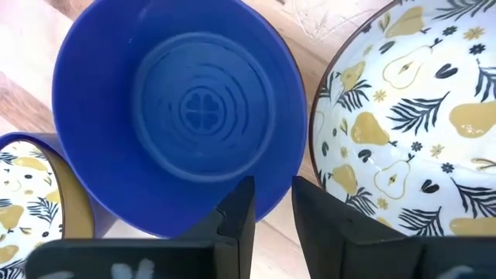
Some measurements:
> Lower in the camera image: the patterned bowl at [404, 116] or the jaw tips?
The jaw tips.
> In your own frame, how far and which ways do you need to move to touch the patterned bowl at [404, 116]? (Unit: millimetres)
Right: 79 mm, up: 18 mm, forward: 45 mm.
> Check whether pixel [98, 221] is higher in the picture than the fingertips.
No.
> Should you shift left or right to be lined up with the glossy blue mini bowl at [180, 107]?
Left.
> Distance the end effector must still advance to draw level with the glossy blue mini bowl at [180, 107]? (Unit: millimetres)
Approx. 57 mm.
